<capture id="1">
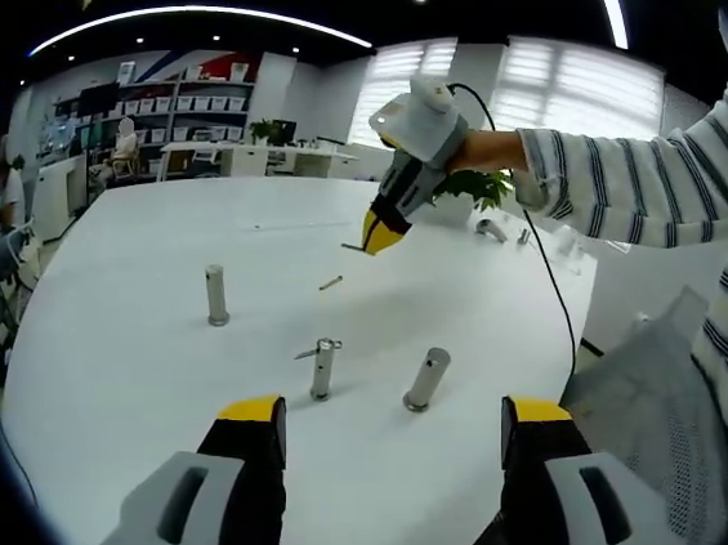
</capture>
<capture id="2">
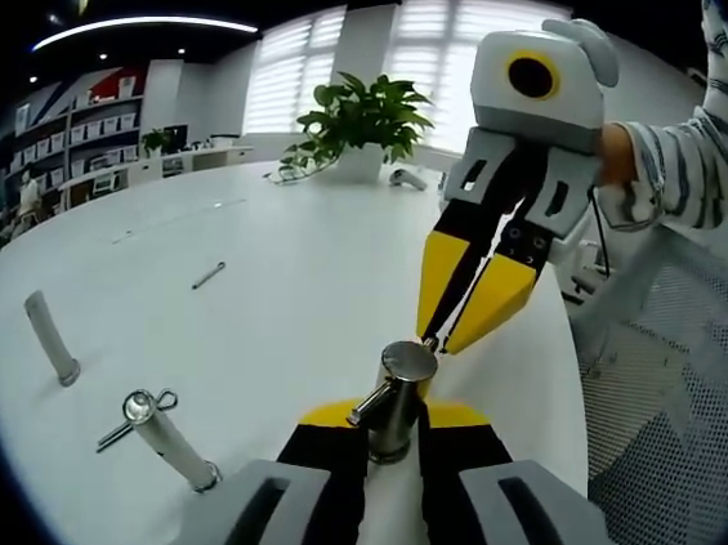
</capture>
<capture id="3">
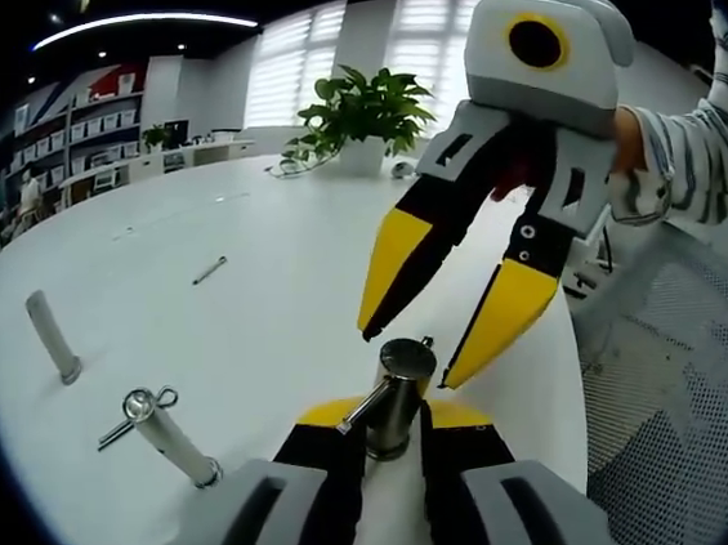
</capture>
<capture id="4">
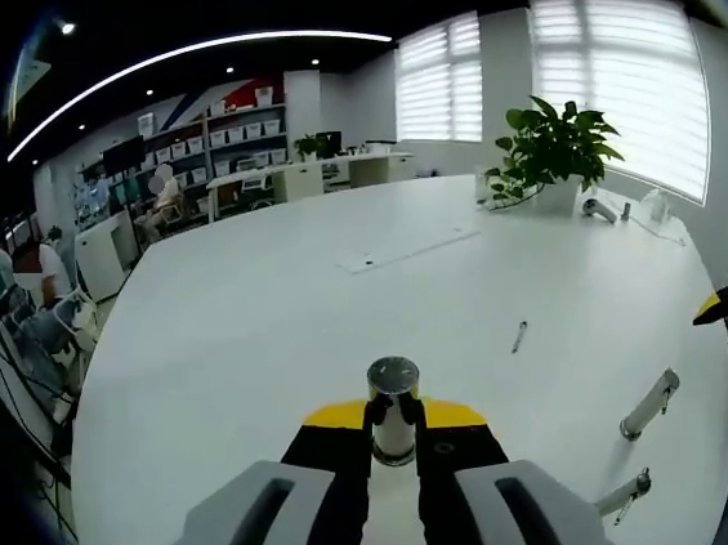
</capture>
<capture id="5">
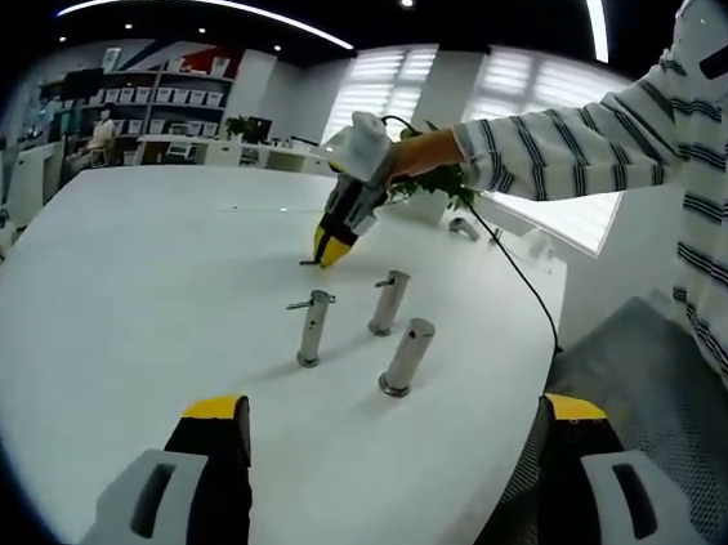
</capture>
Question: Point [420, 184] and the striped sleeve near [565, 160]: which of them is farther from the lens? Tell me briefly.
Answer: That would be point [420, 184].

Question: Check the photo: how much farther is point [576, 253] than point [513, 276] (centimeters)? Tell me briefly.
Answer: By about 113.9 cm.

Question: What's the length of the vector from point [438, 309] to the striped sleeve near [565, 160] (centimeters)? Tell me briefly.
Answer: ~26.1 cm

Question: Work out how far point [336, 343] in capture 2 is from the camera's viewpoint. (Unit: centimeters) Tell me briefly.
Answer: Its depth is about 18.6 cm.

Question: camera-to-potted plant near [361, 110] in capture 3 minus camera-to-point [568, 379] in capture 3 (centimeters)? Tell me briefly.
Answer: Around 53.1 cm deeper.

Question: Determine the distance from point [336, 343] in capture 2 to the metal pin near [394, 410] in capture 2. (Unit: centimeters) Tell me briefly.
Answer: Best guess: 10.0 cm.

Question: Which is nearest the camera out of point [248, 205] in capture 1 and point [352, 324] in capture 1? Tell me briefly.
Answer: Going with point [352, 324] in capture 1.

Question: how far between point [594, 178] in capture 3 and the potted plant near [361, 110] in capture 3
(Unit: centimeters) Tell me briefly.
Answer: roughly 75.4 cm

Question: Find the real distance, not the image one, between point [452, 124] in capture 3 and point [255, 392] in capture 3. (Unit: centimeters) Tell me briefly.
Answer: Estimated: 17.7 cm.

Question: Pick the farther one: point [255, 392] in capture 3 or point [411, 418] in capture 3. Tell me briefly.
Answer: Point [255, 392] in capture 3 is more distant.

